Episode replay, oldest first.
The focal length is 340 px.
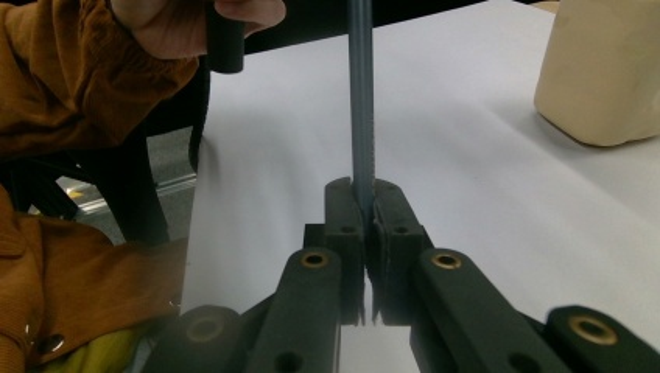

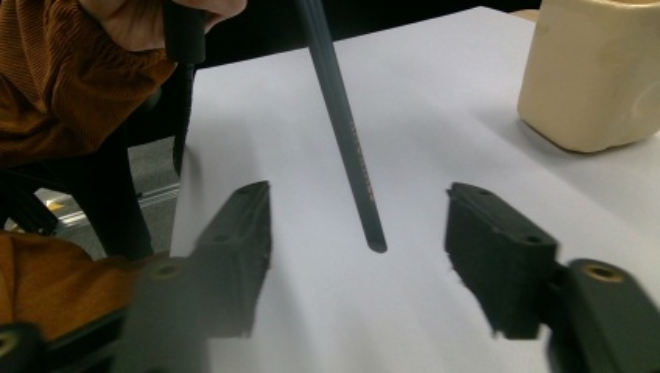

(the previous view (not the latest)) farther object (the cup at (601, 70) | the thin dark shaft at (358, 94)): cup
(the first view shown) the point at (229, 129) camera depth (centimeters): 38
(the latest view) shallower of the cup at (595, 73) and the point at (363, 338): point at (363, 338)
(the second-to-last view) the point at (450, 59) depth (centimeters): 42
